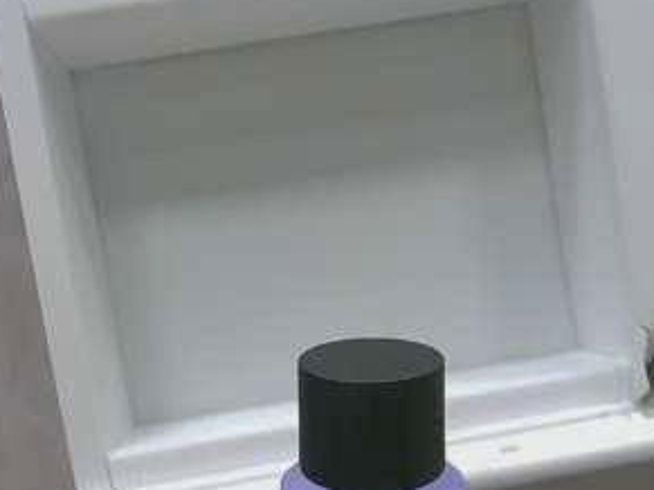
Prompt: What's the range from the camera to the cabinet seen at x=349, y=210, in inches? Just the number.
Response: 20.8

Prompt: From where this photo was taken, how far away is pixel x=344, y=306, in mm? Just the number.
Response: 523

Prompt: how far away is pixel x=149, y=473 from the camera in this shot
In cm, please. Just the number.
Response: 41.7

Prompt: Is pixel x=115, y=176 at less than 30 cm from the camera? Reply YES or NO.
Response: NO

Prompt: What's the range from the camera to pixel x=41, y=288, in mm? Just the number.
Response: 414

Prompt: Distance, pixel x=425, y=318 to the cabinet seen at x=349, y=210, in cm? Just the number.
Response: 7.8

